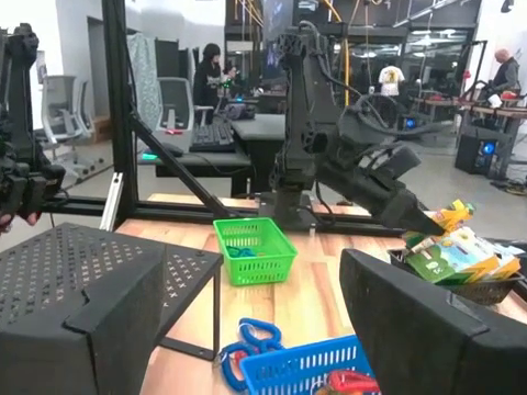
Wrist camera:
How should the TCP move vertically in its camera image, up or down, to point straight at the blue tray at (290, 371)? Use a full sentence.

To aim directly at the blue tray, the end effector must shift, in its own camera frame, down.

How far apart sideways are the gripper tips and the blue tray, and in what direction, in cm? Use a full sentence.

The left/right gap between the gripper fingers and the blue tray measures 5.3 centimetres right.

how far do the fingers have to go forward to get to the blue tray
Give it in cm. Use a full sentence.

The forward offset of the blue tray from the gripper's fingertips along the approach axis is 18.0 centimetres.

